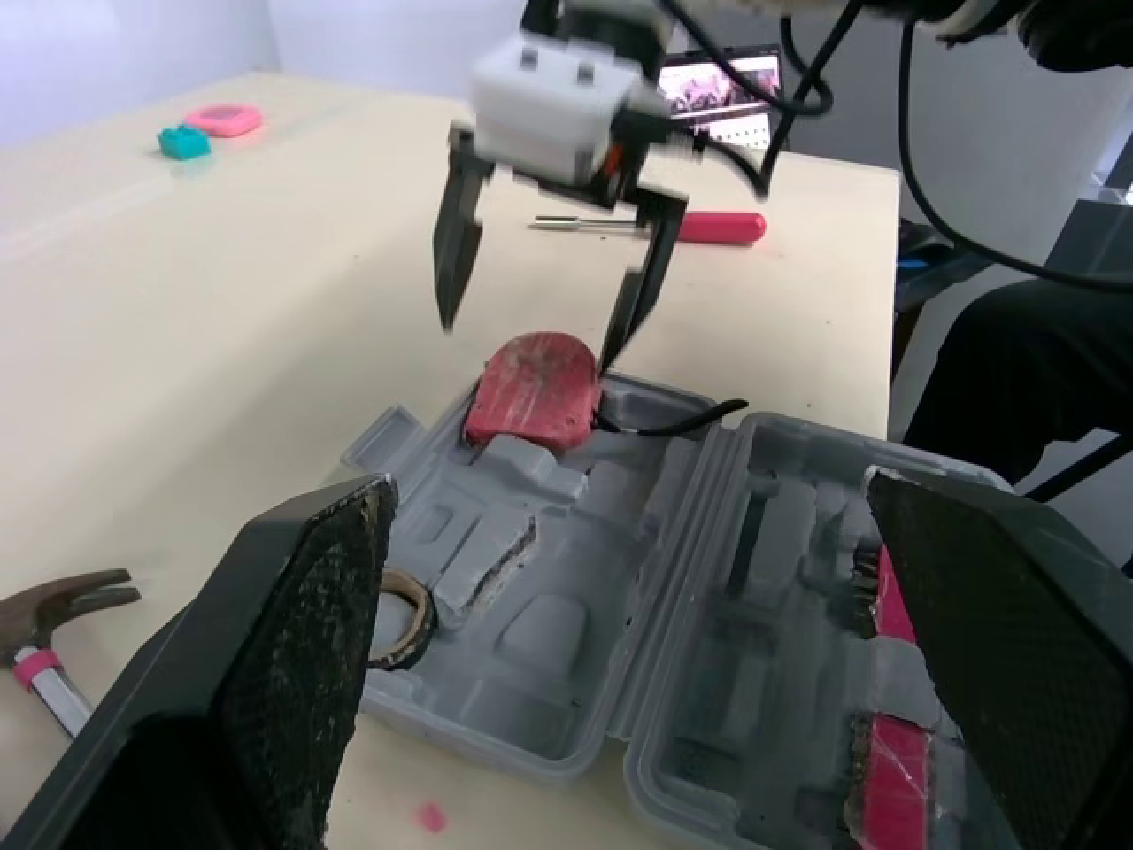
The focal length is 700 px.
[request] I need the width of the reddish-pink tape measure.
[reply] 0.057 m
